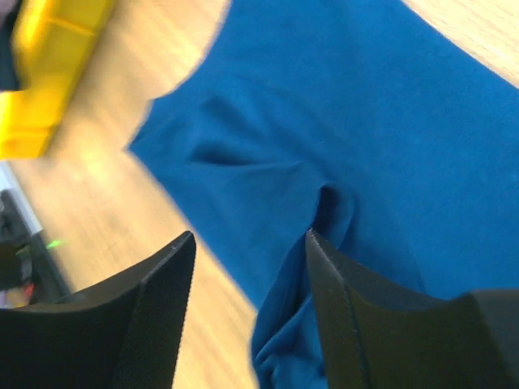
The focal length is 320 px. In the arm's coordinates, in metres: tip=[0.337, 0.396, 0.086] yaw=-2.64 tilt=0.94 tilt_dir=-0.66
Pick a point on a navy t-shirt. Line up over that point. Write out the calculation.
Navy t-shirt: pixel (332, 117)
Where the gripper would land: (301, 222)
Error right in the picture ~ 0.021 m
Error up in the picture ~ 0.066 m
Picture right, in the arm's axes = (cos(yaw), sin(yaw)) = (cos(-2.64), sin(-2.64)) = (-0.877, -0.481)
Picture up, in the arm's axes = (-sin(yaw), cos(yaw)) = (0.481, -0.877)
Move = error right * picture right + error up * picture up = 0.021 * (-0.877, -0.481) + 0.066 * (0.481, -0.877) = (0.013, -0.068) m
Goal = tip + move = (0.337, 0.396) + (0.013, -0.068) = (0.350, 0.328) m
Distance to move = sqrt(0.013**2 + (-0.068)**2) = 0.069 m
Lined up already (within 0.02 m)? 0.069 >= 0.02, so no
